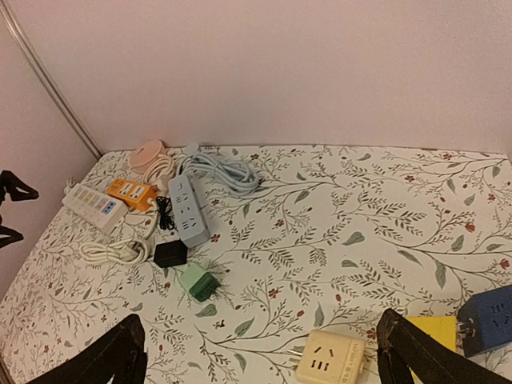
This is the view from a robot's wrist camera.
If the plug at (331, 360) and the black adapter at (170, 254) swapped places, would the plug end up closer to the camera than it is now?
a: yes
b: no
b
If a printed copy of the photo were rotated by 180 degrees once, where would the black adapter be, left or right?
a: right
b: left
a
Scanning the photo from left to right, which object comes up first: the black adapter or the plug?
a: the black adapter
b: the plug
a
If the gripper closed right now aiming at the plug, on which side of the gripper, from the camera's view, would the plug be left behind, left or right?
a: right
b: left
a
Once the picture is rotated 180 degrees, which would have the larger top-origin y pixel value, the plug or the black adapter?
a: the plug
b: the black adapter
b
